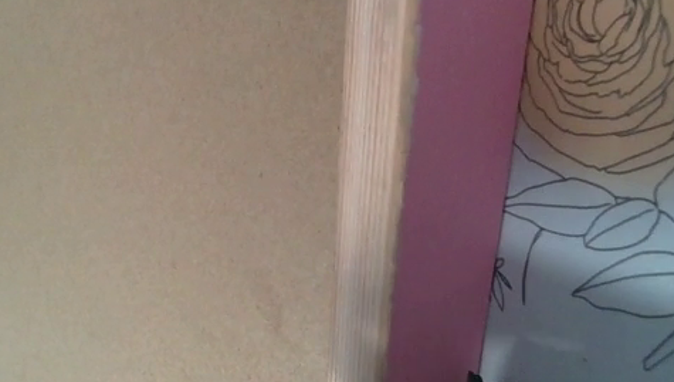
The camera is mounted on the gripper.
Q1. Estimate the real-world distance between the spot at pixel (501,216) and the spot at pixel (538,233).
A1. 0.7 centimeters

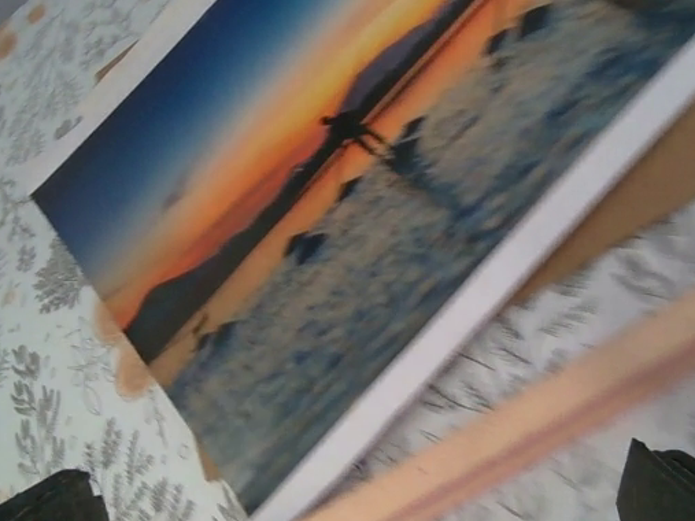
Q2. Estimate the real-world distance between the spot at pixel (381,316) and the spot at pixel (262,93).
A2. 15.9 centimeters

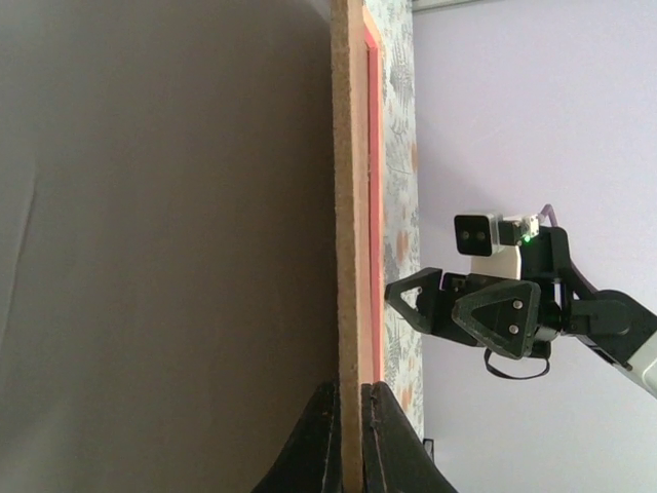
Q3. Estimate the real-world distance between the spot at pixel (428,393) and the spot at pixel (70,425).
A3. 70.6 centimeters

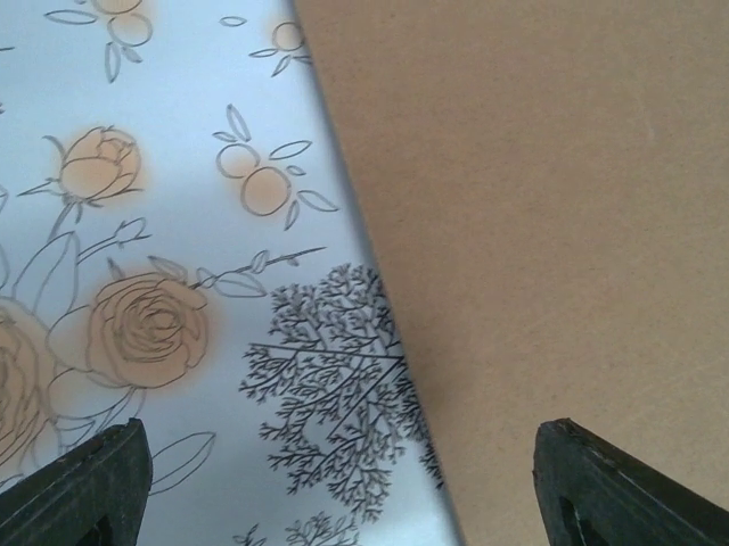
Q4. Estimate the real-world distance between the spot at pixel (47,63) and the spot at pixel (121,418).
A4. 8.4 centimeters

